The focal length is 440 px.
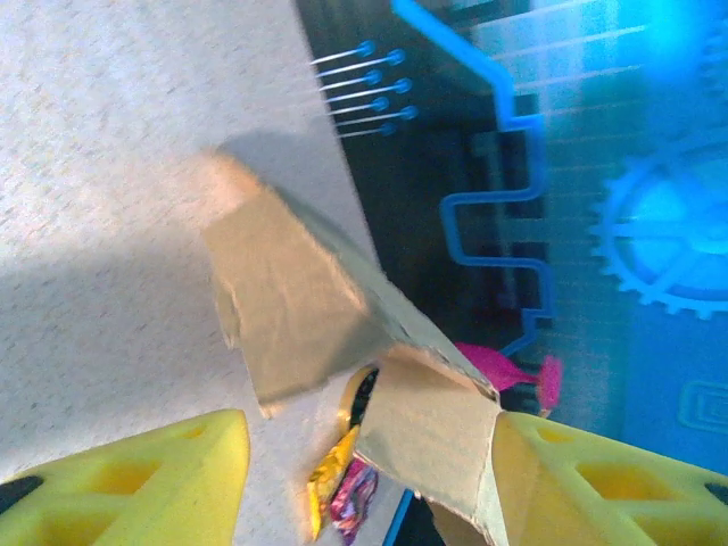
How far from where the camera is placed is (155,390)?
17.16 inches

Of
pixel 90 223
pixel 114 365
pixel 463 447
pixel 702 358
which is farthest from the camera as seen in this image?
pixel 702 358

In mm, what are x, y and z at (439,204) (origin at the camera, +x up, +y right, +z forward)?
(105, 116, 680)

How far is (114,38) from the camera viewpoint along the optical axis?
1.257 ft

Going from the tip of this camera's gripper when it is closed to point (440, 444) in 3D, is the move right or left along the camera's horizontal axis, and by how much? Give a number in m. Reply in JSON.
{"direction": "right", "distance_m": 0.026}

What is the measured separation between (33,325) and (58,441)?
0.329ft

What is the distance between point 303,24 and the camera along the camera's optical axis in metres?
0.59

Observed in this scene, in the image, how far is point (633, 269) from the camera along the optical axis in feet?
2.00

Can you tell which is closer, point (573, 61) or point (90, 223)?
point (90, 223)

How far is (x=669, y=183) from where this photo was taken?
52.2 cm

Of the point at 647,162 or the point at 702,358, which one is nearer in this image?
the point at 647,162

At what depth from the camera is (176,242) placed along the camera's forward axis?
449mm

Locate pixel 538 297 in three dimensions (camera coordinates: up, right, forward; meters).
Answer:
(-0.040, 0.280, 0.707)

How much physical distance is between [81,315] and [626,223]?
62.4cm

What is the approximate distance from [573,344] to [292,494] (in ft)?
1.65

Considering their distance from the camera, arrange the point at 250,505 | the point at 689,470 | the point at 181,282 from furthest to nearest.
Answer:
the point at 250,505, the point at 181,282, the point at 689,470

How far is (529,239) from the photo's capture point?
0.65m

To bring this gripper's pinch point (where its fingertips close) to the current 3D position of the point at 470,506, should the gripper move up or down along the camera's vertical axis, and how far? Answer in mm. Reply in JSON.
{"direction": "down", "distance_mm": 45}

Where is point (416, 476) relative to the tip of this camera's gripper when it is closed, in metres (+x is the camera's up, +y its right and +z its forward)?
(-0.034, 0.016, 0.055)

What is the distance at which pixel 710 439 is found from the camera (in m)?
0.73

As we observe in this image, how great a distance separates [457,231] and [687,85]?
332 mm

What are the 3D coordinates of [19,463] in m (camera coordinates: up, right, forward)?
(-0.148, -0.266, 0.339)

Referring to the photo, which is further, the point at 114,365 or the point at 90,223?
the point at 114,365

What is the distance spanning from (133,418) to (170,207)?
8.10 inches

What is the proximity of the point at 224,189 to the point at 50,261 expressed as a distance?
19.3 centimetres

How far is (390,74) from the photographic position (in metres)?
0.59

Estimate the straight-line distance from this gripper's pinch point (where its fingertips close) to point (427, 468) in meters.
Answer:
0.07
